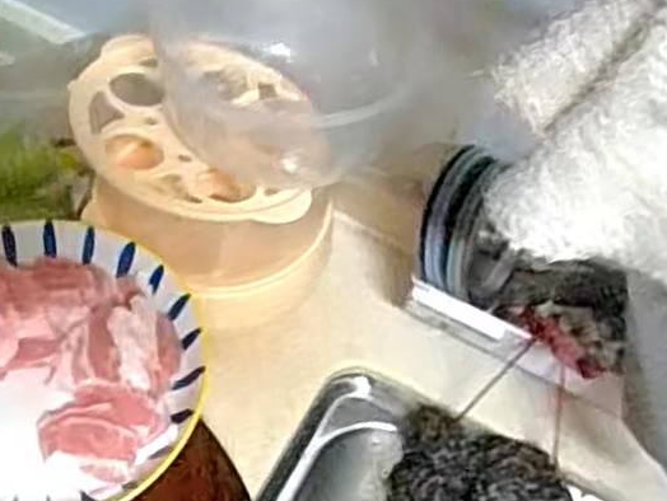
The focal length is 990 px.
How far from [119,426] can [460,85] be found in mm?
252

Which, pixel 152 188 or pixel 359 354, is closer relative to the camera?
pixel 152 188

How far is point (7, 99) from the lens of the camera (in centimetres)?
57.6

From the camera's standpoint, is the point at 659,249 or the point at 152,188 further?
the point at 152,188

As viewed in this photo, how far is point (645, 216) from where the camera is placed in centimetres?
32.2

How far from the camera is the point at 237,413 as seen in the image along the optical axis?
0.567 metres

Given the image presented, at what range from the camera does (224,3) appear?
0.573 metres

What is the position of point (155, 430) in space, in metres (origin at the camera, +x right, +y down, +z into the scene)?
(-0.088, 0.089, 0.485)

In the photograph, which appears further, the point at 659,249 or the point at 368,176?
the point at 368,176

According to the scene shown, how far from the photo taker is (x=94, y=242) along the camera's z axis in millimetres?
542

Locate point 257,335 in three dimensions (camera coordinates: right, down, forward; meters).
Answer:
(-0.045, 0.051, 0.591)

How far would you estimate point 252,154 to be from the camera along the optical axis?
521 millimetres

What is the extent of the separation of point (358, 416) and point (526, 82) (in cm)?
35.0

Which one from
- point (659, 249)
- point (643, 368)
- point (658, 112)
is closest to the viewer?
point (658, 112)

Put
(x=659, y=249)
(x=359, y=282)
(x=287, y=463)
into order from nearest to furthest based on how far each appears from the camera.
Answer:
(x=659, y=249)
(x=287, y=463)
(x=359, y=282)

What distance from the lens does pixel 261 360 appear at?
587 millimetres

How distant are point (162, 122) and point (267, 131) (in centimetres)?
5.8

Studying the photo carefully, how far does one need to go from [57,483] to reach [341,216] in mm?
266

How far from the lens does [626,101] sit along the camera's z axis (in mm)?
297

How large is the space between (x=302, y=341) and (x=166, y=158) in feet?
0.502

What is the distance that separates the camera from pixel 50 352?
1.658ft

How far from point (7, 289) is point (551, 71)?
0.322 m

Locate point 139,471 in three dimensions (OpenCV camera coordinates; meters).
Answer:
(-0.094, 0.106, 0.474)
